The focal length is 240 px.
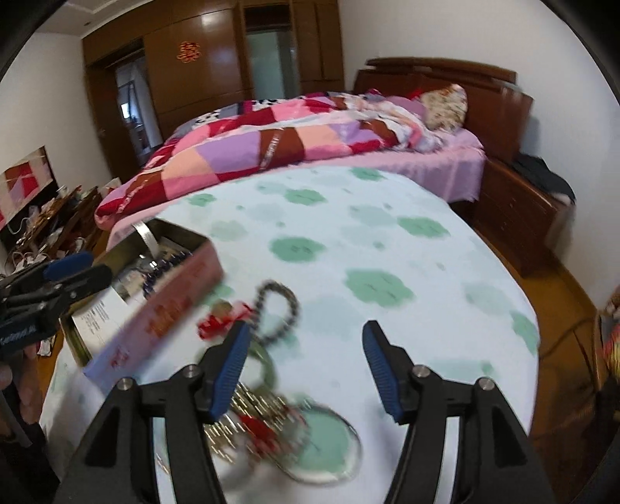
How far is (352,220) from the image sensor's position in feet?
1.011

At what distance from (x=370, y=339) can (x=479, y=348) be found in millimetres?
138

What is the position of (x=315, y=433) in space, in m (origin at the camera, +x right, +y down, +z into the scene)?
(0.009, 0.120, 0.138)

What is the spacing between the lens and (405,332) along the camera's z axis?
0.188 m

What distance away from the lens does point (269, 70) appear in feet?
9.291

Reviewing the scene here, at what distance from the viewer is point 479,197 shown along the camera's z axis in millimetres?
1066

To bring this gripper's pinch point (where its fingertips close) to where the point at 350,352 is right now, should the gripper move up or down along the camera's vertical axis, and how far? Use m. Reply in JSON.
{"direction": "down", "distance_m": 0.036}

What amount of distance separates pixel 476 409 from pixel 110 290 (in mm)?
379

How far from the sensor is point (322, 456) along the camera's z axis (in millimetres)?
124

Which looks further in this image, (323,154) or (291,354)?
(323,154)

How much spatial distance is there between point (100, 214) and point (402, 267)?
1089 millimetres

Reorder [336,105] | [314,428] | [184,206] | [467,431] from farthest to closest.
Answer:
[336,105] → [184,206] → [314,428] → [467,431]

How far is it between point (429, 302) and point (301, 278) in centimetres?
13.3

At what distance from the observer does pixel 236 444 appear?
121mm

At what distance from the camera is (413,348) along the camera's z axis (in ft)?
0.573

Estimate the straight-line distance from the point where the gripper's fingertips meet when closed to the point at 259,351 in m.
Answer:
0.081

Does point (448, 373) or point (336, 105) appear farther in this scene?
point (336, 105)

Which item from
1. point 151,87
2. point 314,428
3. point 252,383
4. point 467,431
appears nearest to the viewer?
point 467,431

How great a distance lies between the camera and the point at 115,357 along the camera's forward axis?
151 millimetres

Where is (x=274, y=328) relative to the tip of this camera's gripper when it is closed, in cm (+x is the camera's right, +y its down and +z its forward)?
(-2.7, 2.1, 8.0)

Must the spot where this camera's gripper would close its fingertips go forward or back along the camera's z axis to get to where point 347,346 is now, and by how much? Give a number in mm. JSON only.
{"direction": "forward", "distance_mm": 59}

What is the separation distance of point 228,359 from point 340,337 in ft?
0.420

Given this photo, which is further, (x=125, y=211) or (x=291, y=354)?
(x=125, y=211)

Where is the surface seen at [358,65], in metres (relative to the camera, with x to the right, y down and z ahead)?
(0.725, -2.570, 2.194)

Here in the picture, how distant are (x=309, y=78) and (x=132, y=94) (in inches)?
123.78

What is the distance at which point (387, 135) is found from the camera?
939 mm

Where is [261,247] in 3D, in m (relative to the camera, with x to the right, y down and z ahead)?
(-0.051, -0.022, 0.293)
